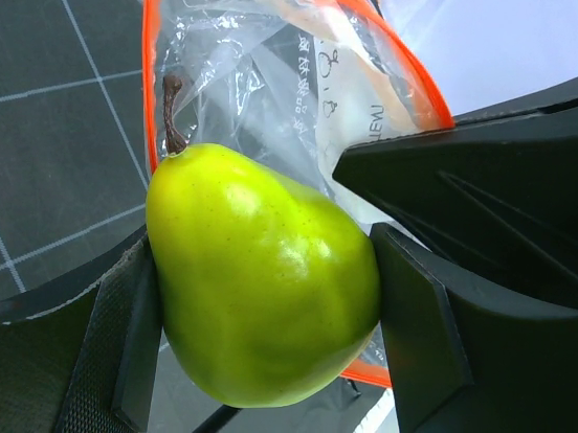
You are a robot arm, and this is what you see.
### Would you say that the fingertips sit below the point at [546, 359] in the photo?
No.

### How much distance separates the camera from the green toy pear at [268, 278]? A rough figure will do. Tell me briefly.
Maybe 0.11 meters.

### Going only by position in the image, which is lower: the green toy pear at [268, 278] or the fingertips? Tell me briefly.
The green toy pear at [268, 278] is lower in the image.

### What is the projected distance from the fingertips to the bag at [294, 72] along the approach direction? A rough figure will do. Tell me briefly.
0.03 meters ahead.

